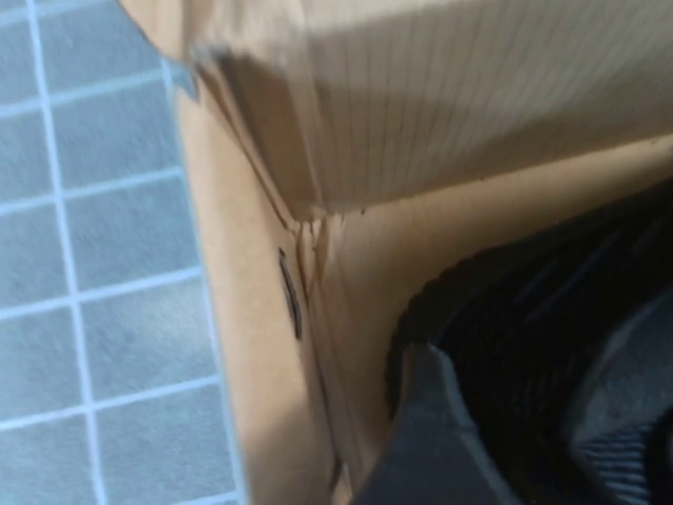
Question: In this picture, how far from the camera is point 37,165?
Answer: Maybe 25.0 cm.

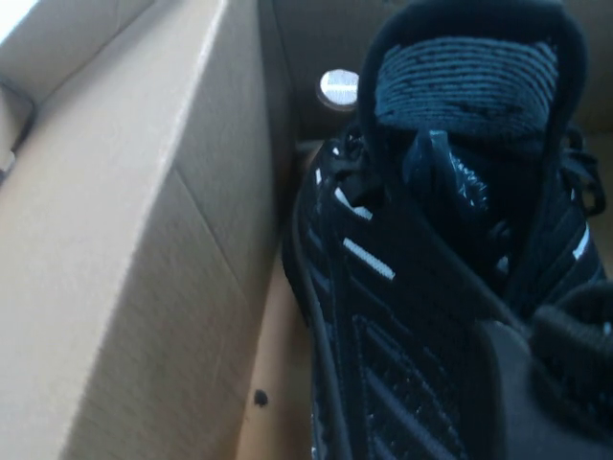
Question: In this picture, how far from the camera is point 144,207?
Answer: Maybe 18.9 cm.

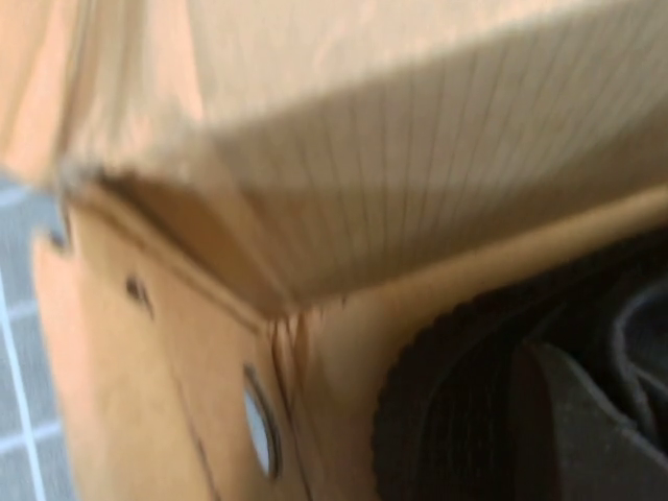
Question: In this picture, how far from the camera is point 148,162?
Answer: Maybe 8.9 cm.

